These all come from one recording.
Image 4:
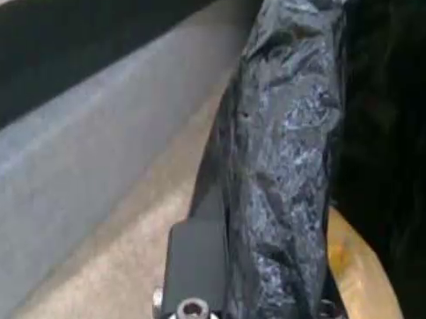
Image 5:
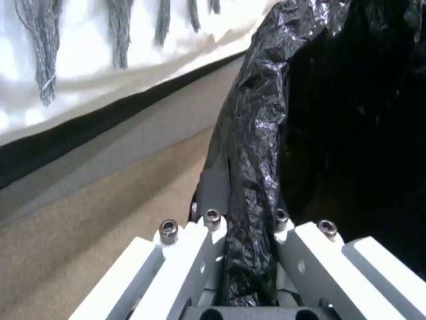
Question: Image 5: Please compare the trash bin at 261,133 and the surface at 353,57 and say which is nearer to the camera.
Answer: trash bin at 261,133

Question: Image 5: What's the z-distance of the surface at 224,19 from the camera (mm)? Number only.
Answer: 373

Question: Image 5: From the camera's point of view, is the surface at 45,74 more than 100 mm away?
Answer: Yes.

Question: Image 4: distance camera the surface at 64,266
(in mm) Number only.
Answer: 574

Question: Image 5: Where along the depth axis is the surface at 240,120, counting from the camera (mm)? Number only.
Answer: 112

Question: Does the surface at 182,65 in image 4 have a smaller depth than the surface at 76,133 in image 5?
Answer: No.

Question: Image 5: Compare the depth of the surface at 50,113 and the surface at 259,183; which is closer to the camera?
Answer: surface at 259,183

